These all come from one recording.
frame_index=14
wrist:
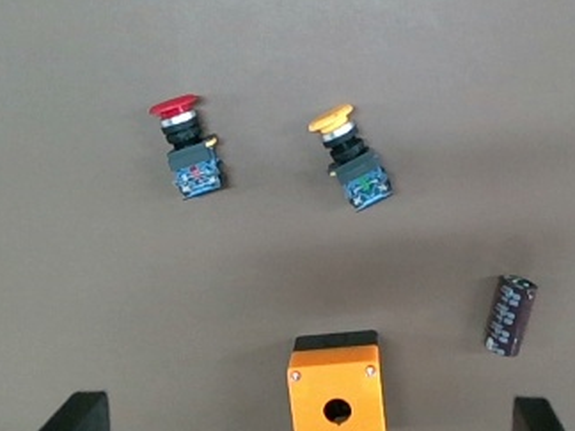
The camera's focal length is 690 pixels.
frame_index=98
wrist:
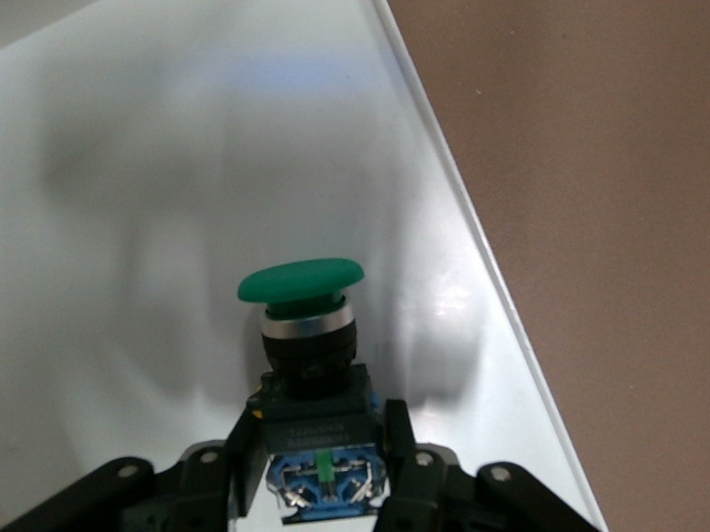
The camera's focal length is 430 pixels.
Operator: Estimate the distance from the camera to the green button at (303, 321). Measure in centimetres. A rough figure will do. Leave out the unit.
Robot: 13
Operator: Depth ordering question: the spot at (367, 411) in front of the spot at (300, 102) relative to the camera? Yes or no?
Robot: yes
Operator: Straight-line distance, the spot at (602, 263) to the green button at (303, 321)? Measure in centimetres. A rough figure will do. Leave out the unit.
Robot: 16
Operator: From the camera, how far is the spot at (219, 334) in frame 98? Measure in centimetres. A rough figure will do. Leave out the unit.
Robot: 17
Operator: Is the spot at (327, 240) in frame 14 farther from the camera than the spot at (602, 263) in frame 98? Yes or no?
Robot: yes
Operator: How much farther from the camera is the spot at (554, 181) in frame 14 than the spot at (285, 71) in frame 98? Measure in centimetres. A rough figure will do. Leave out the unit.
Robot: 39
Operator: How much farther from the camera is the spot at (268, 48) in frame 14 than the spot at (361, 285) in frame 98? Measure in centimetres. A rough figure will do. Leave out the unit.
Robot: 38
